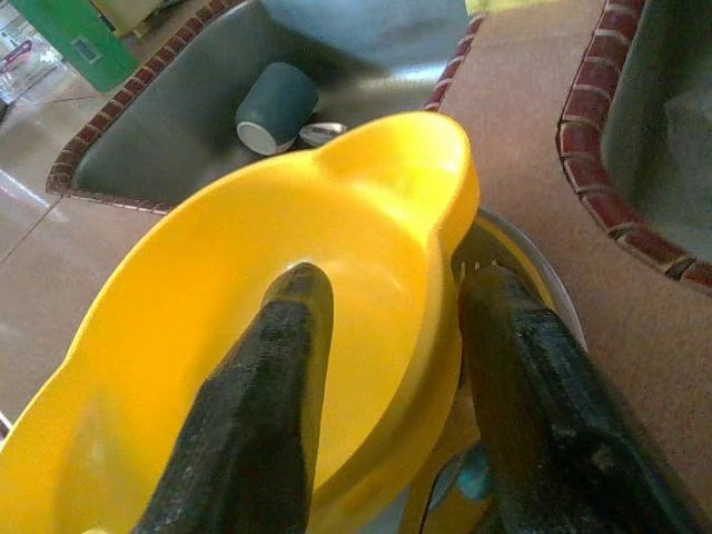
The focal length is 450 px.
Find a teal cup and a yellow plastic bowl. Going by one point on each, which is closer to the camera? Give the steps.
Teal cup: at (278, 106), depth ≈ 53.5 cm
Yellow plastic bowl: at (376, 206), depth ≈ 14.6 cm
Compare the depths: 14.6 < 53.5
Closer to the camera: yellow plastic bowl
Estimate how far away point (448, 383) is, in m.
0.091
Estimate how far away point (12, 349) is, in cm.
27.2
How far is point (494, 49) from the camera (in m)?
0.237
